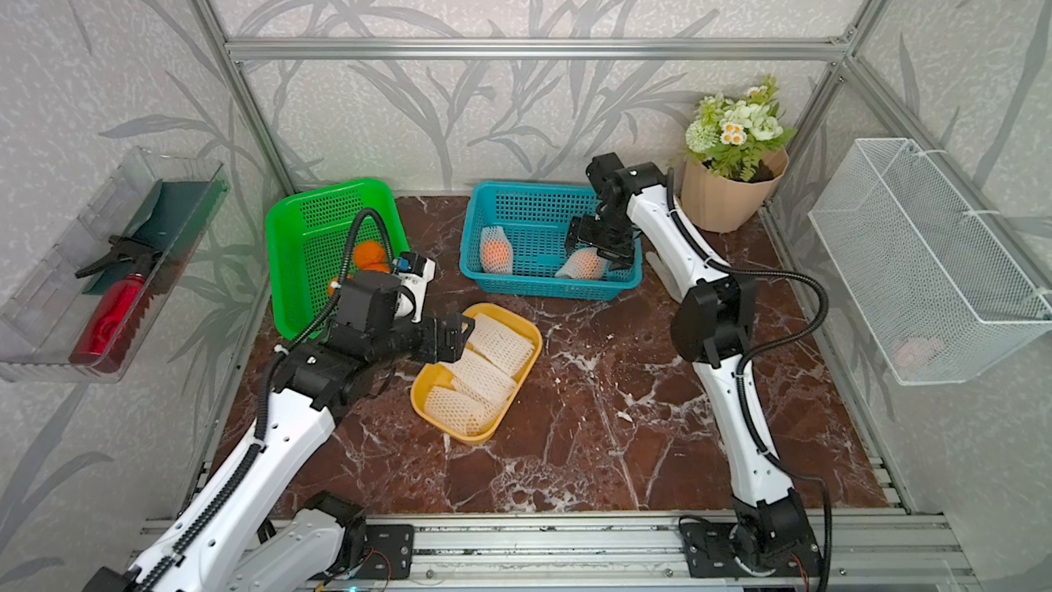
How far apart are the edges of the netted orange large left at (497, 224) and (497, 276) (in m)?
0.12
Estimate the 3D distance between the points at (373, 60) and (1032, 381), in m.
1.15
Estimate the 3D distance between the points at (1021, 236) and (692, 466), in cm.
56.3
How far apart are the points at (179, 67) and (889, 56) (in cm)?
125.0
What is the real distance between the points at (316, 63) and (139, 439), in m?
0.72
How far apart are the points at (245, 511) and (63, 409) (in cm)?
40.9
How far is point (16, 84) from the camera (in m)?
0.58
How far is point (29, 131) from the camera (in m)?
0.59
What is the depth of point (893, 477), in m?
0.85
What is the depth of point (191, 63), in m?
0.90
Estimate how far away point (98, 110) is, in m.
0.69
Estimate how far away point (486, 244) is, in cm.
104.3
